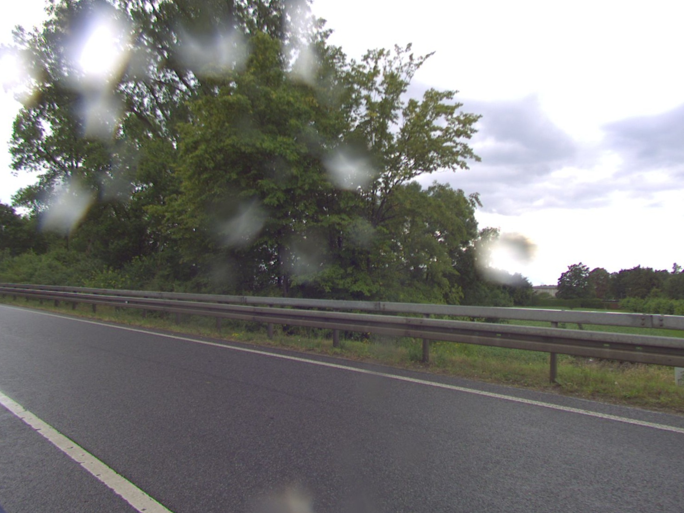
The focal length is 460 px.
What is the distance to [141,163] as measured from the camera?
22.4 m

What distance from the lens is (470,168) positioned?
1508cm

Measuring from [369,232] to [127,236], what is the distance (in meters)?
16.6

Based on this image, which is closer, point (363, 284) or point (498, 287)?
point (363, 284)

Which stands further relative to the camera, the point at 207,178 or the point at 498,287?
the point at 498,287

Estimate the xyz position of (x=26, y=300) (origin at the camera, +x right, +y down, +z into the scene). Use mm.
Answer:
(-14953, 2010, 22037)

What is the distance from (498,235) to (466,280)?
4096 millimetres

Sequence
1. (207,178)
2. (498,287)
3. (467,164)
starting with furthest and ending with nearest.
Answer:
(498,287), (467,164), (207,178)

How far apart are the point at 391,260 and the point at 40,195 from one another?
47186 mm

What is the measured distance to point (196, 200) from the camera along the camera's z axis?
15.4m

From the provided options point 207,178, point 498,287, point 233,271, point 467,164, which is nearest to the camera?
point 207,178

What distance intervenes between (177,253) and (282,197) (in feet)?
31.4

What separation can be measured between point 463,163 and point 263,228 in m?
6.77

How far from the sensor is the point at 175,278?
21.4 metres

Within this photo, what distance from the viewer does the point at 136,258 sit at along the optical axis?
23.3m

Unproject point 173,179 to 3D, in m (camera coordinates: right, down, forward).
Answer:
(-7.14, -3.19, 19.84)

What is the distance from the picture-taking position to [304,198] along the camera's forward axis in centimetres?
1605

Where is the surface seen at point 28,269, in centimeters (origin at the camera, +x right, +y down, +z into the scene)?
(-1865, 73, 2773)

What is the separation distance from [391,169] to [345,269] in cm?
331

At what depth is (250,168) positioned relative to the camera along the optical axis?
14249 mm

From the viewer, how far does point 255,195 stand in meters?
13.7

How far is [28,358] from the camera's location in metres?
7.93
